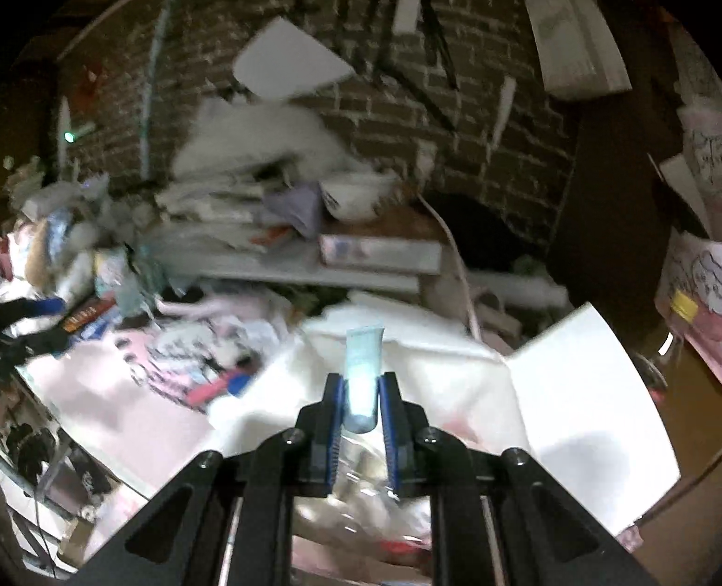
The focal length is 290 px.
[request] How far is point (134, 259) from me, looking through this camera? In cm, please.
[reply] Point (134, 259) has a depth from the camera of 38.4 centimetres.
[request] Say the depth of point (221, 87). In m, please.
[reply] Looking through the camera, point (221, 87) is about 0.556 metres away.
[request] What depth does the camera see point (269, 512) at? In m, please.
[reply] From where the picture was taken, point (269, 512) is about 0.047 metres away.
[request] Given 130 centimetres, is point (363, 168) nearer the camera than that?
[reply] yes
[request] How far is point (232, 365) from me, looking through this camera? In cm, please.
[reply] The distance from the camera to point (232, 365) is 31.2 centimetres.
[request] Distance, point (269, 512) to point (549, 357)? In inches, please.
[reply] The estimated distance from point (549, 357) to point (269, 512) is 6.6 inches.
